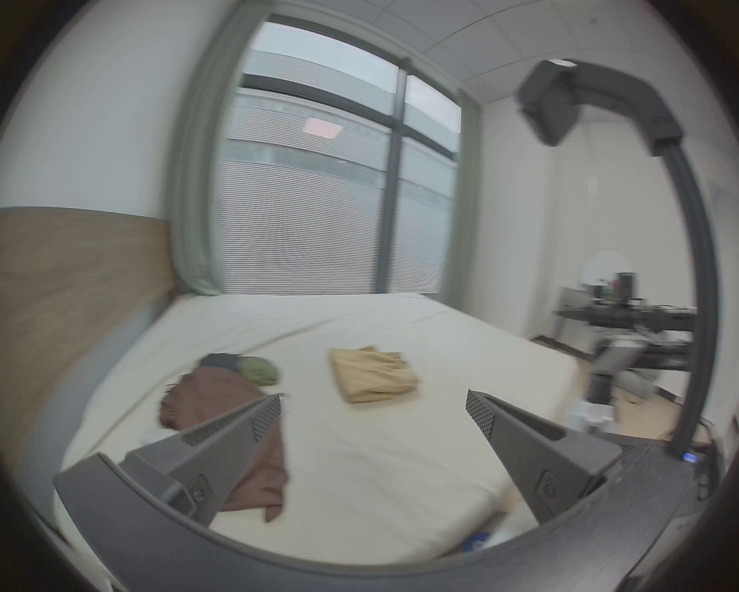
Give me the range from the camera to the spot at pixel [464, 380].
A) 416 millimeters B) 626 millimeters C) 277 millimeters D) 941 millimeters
B
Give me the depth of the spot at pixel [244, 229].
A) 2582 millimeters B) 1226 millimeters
B
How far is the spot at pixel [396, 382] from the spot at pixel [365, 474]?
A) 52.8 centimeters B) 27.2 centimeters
B
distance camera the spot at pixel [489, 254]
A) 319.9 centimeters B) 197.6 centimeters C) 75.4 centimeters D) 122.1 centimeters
B
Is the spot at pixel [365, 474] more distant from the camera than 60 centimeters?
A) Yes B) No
B
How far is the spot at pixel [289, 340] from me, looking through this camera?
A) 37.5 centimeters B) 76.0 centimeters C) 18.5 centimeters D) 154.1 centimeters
B
